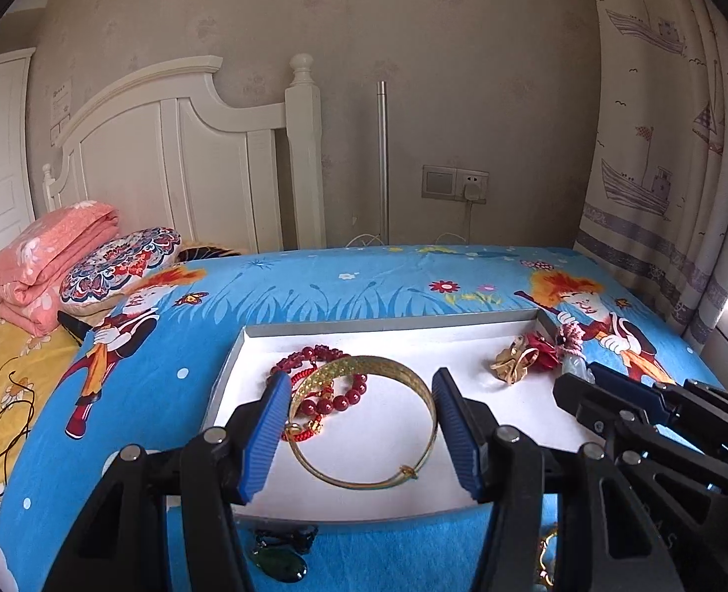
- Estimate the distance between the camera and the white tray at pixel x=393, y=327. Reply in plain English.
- Looks like 10.7 inches.
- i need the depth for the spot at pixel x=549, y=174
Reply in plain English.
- 26.9 inches from the camera.
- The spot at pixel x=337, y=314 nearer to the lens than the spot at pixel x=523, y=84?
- Yes
